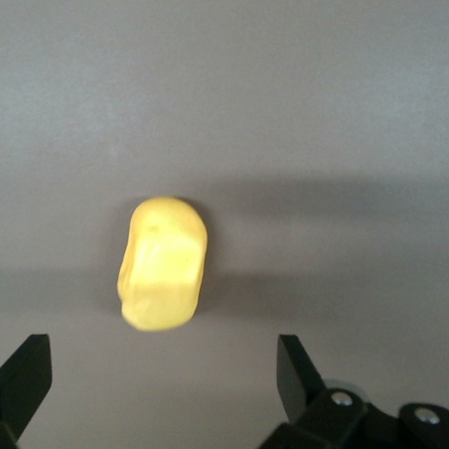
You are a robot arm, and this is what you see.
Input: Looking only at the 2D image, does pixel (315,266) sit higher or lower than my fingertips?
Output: Pixel (315,266) is higher in the 2D image.
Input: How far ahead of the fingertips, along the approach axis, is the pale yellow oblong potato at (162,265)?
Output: It's 9.4 centimetres.
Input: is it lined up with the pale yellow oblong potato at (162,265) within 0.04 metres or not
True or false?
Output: True.
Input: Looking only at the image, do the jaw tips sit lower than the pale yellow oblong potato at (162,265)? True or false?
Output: True.
